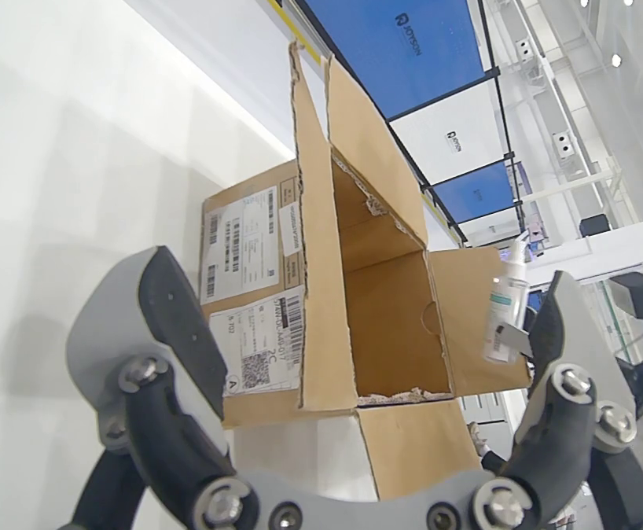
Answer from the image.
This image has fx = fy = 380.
[request] distance from the spot at pixel (398, 165) to the box at (357, 282)?
[reply] I'd say 0.213 meters.
[request] What's the depth to the box at (357, 282)?
[reply] Somewhere near 0.649 meters.
[request] Camera distance of the spot at pixel (409, 101)?
[reply] Close to 3.001 meters.
[request] Depth of the spot at pixel (48, 73) from the viewer?
[reply] Depth: 0.315 meters.
[request] the spot at pixel (236, 407) further from lens than the spot at pixel (635, 487)
(Y/N)
[reply] Y
[request] The spot at pixel (635, 487) is how far from the spot at pixel (409, 101)?
[reply] 3.316 meters or so.
[request] What's the difference between how far the spot at pixel (218, 307) is and how far the spot at pixel (181, 465) is from the camera?
[reply] 0.293 meters farther.
[request] The spot at pixel (398, 165): more than 1 meter from the lens or not? (Y/N)
[reply] N
